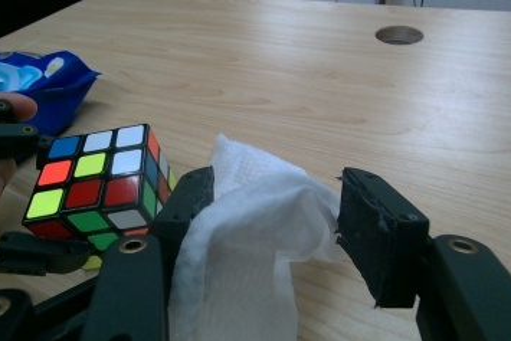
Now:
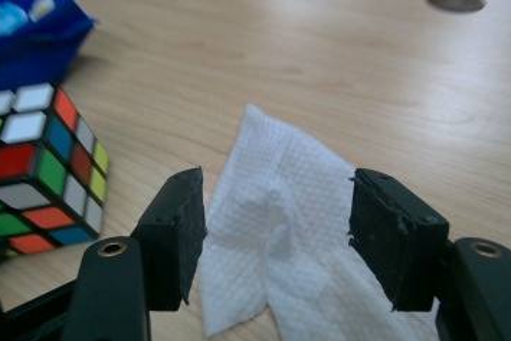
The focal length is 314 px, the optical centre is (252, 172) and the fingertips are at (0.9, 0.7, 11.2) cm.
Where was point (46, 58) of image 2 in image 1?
[59, 105]
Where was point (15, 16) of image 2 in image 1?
[31, 73]
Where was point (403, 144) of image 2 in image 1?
[352, 154]
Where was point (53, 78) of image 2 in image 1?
[64, 122]
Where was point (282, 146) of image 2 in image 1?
[238, 160]
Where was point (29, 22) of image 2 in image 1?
[43, 77]
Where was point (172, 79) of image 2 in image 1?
[162, 116]
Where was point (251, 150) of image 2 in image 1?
[217, 166]
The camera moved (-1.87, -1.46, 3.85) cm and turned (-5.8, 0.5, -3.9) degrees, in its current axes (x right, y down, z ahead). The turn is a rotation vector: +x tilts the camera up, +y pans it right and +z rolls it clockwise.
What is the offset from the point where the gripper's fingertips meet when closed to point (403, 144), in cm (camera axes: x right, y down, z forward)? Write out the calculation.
In image 1: (352, 154)
Lens distortion: small
With the camera's turn undone = (352, 154) rotated by (5.8, -0.5, 3.9) degrees = (352, 129)
Shift in x = 352 - 403 = -51 px
Pixels from centre = 352 - 252 = 100 px
Depth = (focal length * move right - pixels from centre * move ahead) / shift = (314 * (-1.87) - 100 * 3.85) / (-51) = (-587.18 - 385) / (-51) = -972.18 / (-51) = 19.1 cm
Right of the camera = (x - centre x) * depth / focal length = (403 - 252) * 19.1 / 314 = 9.2 cm
Down from the camera = (y - centre y) * depth / focal length = (144 - 172) * 19.1 / 314 = -1.7 cm
From the fingertips = (right, down, depth) - fingertips = (9.2, -1.7, 19.1) - (0.9, 0.7, 11.2) = (8.3, -2.4, 7.9) cm
Between the fingers? no
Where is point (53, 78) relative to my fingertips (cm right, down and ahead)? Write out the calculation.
In image 1: (64, 122)
Lens distortion: small
With the camera's turn undone = (64, 122) rotated by (5.8, -0.5, 3.9) degrees = (61, 75)
Shift in x = 61 - 53 = 8 px, too small to triangulate
Estimated depth ≈ 23.2 cm
Right of the camera = (x - centre x) * depth / focal length = (53 - 252) * 23.2 / 314 = -14.7 cm
Down from the camera = (y - centre y) * depth / focal length = (78 - 172) * 23.2 / 314 = -6.9 cm
From the fingertips = (right, down, depth) - fingertips = (-14.7, -6.9, 23.2) - (0.9, 0.7, 11.2) = (-15.6, -7.6, 12.0) cm
Between the fingers? no
